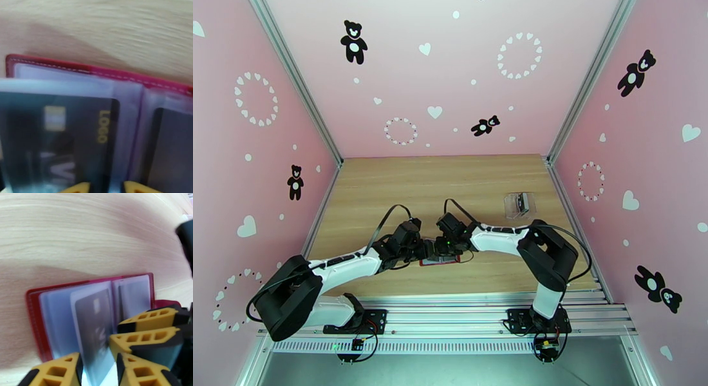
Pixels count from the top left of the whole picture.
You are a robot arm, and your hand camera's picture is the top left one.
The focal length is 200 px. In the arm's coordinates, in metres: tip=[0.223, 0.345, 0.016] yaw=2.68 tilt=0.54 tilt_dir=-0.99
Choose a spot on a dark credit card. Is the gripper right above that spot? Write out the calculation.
Dark credit card: pixel (56, 141)
Where the gripper would land: (109, 189)
Gap right in the image ≈ -0.019 m
Gap up in the image ≈ 0.030 m
Image right, in the arm's axes = (cos(yaw), sin(yaw)) = (cos(2.68), sin(2.68)) = (-0.895, 0.445)
Image up, in the arm's axes = (-sin(yaw), cos(yaw)) = (-0.445, -0.895)
Move = gap right · image right + gap up · image up = -0.019 · (-0.895, 0.445) + 0.030 · (-0.445, -0.895) = (0.004, -0.035) m
New position = tip + move = (0.223, 0.345) + (0.004, -0.035) = (0.227, 0.310) m
Distance to move = √(0.004² + (-0.035)²) = 0.035 m
Lined up (within 0.02 m)? 0.035 ≥ 0.02, so no
